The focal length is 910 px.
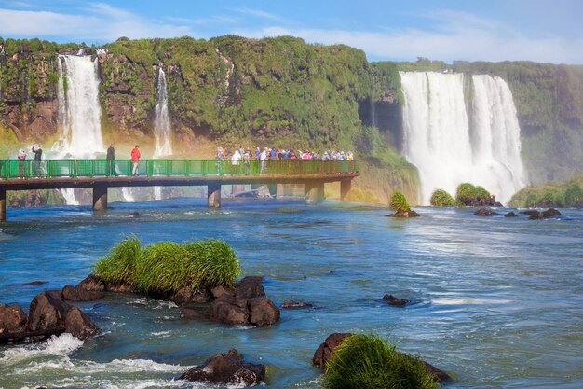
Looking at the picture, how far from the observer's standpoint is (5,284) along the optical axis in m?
26.9

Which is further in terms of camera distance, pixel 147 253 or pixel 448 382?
pixel 147 253

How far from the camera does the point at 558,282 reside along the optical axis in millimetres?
28484

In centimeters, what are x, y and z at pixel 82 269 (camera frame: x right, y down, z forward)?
(-708, 252, 3075)

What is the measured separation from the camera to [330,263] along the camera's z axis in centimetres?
3328

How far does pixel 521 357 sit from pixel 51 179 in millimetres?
36980

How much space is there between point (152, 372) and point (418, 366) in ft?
17.8

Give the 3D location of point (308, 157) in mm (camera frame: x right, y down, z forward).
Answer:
(1335, -2886, 70375)

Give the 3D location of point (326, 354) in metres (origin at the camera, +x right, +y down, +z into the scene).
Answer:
(0.68, 3.11, 17.64)

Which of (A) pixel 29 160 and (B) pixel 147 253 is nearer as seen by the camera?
(B) pixel 147 253

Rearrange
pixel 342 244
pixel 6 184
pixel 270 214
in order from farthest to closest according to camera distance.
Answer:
pixel 270 214 > pixel 6 184 > pixel 342 244

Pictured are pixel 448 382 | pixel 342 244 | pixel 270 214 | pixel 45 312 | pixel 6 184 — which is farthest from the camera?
pixel 270 214

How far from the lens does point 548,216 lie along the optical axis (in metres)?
55.8

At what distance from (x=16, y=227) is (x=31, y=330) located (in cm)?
2730

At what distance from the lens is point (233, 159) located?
62.8 m

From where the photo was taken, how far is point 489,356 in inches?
740

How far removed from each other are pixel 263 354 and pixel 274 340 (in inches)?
49.4

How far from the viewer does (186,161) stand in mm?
59812

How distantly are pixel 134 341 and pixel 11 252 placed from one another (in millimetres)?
16856

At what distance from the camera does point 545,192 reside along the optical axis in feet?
258

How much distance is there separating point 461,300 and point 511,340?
16.5ft

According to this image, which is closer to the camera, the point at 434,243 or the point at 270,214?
the point at 434,243

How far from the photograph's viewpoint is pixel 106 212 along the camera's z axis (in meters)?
57.0
